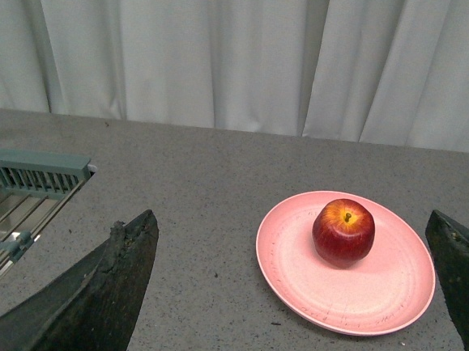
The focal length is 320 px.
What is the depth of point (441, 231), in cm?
9.2
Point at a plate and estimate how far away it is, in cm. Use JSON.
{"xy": [324, 285], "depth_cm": 40.1}
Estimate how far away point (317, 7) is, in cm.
60.1
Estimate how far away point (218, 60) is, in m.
0.678
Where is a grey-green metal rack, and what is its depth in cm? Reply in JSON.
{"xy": [32, 182], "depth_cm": 63.5}
